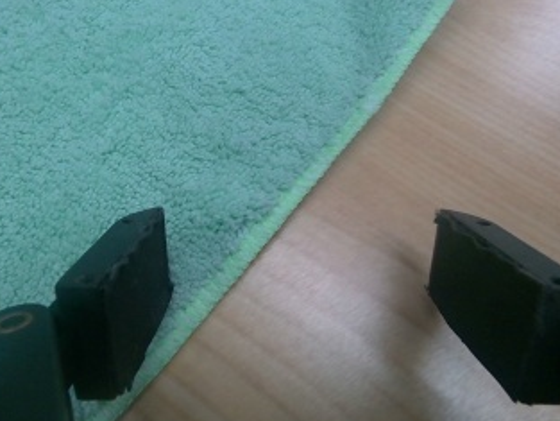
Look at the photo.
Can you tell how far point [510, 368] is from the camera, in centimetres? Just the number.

6.9

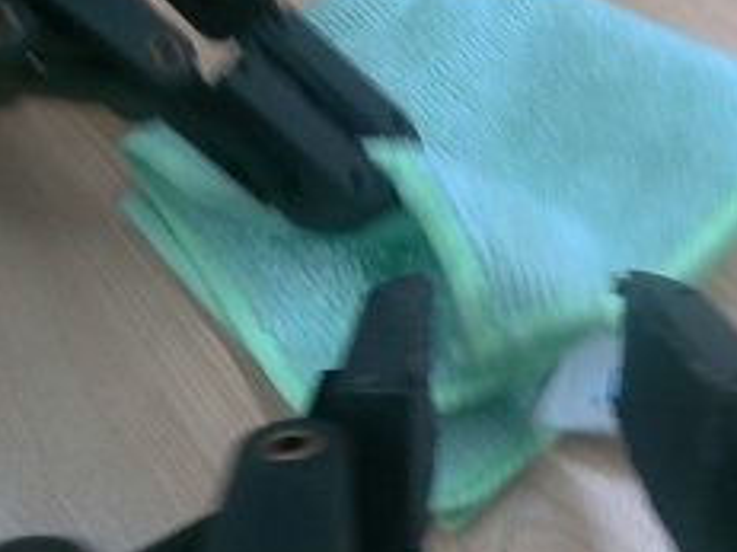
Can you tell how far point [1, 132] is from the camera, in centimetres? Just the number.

22.6

